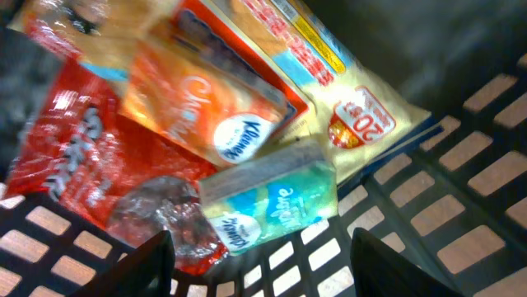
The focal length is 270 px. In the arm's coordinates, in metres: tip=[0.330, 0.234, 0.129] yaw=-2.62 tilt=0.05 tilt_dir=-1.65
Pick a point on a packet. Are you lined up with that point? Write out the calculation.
Packet: pixel (268, 197)
Spot straight below the gripper: (260, 179)
Offset right in the image ≈ 0.004 m
Offset up in the image ≈ -0.008 m
Image right, in the arm's axes = (cos(yaw), sin(yaw)) = (cos(-2.62), sin(-2.62)) = (-0.867, -0.498)
Image up, in the arm's axes = (-sin(yaw), cos(yaw)) = (0.498, -0.867)
Move = offset right × image right + offset up × image up = 0.004 × (-0.867, -0.498) + (-0.008) × (0.498, -0.867) = (-0.007, 0.005) m
New position = tip + move = (0.330, 0.234) + (-0.007, 0.005) = (0.323, 0.239) m
Distance to move = √((-0.007)² + 0.005²) = 0.009 m
Lined up (within 0.02 m)? 0.009 < 0.02, so yes
